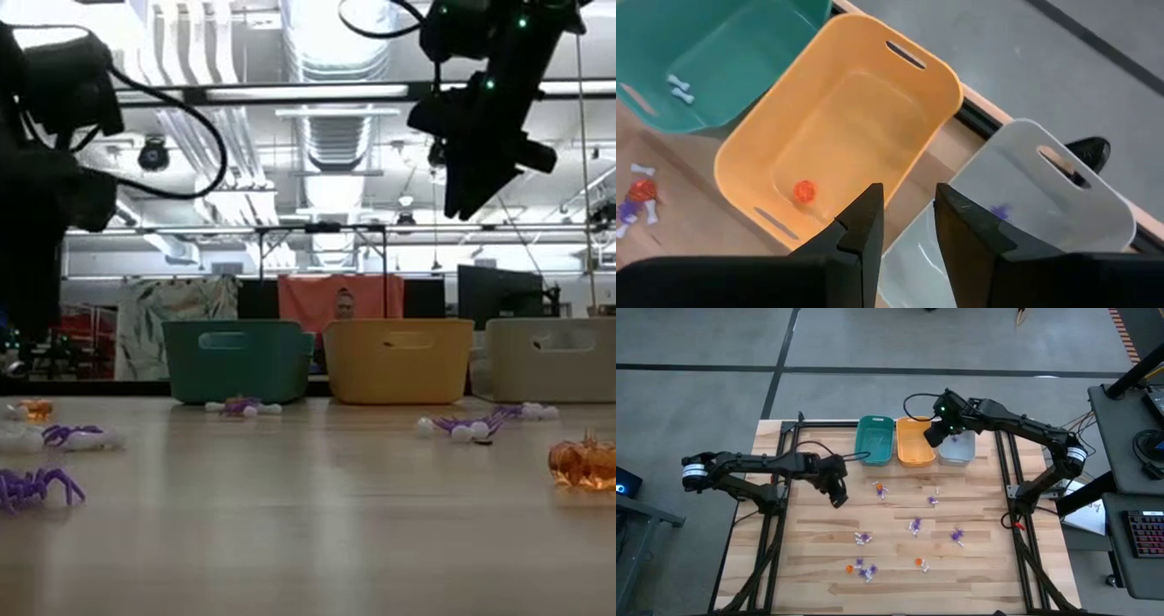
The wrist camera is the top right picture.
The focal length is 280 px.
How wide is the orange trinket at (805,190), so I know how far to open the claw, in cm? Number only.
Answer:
2.2
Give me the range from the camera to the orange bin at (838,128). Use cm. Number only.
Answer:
31.1
